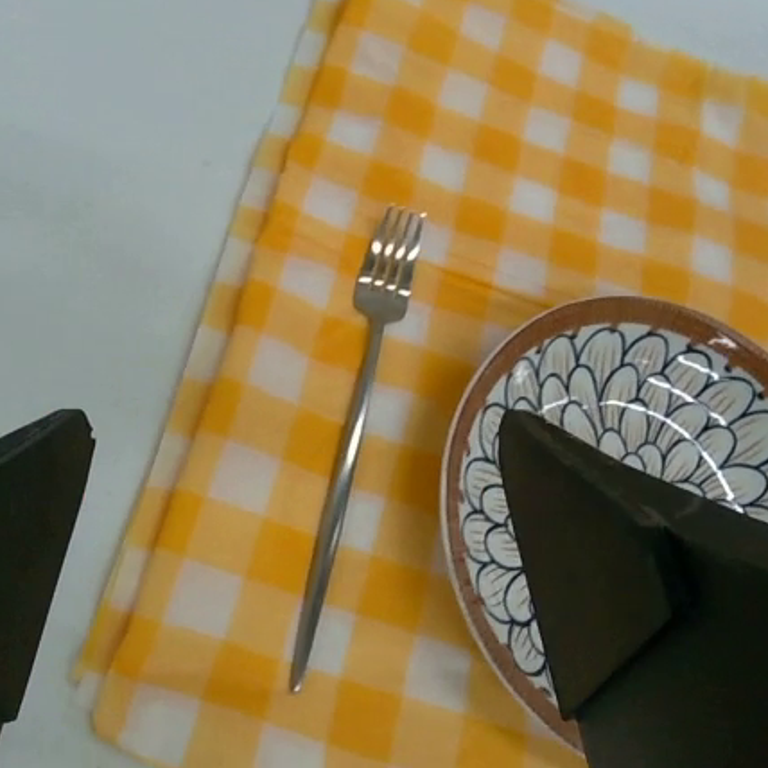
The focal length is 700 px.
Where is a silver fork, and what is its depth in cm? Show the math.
Pixel: (388, 266)
Edge pixels: (294, 643), (403, 208)
Size in pixels = √((403 − 294)² + (643 − 208)²) = 448 px
True size ≈ 21.1 cm
Distance = focal length × true size / size in pixels = 700 × 21.1 / 448 = 33.0 cm
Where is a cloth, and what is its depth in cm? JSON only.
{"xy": [580, 160], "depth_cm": 39.2}
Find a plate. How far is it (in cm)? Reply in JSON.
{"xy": [643, 375], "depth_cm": 34.5}
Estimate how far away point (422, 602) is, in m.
0.30
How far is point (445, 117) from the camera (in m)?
0.38
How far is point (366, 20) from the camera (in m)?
0.39
